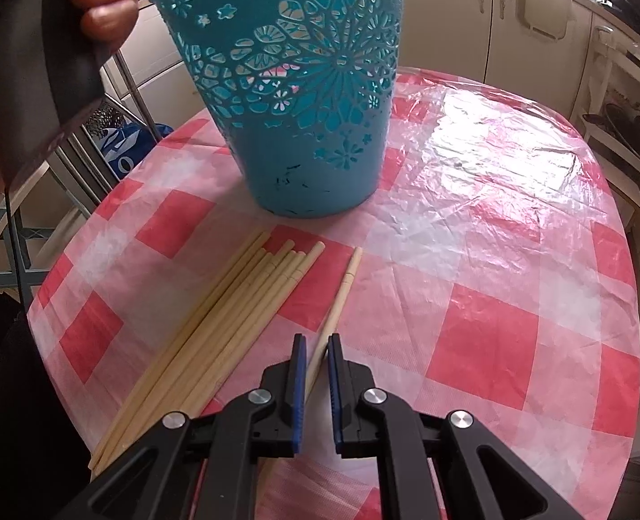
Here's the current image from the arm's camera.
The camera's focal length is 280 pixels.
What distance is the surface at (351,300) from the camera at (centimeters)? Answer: about 14.2 cm
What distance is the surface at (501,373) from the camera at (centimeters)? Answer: about 10.6 cm
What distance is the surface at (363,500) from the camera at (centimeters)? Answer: about 8.2 cm
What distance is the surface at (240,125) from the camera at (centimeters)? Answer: about 12.2 cm
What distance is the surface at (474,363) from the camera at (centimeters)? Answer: about 11.2 cm
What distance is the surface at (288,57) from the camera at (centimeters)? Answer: about 8.8 cm
